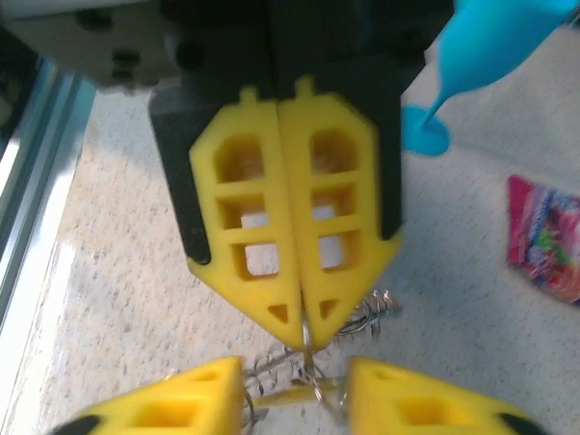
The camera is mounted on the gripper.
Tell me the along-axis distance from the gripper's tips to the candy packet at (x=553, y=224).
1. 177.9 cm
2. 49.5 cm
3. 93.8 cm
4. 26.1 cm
4
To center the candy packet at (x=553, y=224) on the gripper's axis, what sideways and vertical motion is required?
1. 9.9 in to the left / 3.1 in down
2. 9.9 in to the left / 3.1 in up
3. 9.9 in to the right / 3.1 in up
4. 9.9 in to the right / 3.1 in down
4
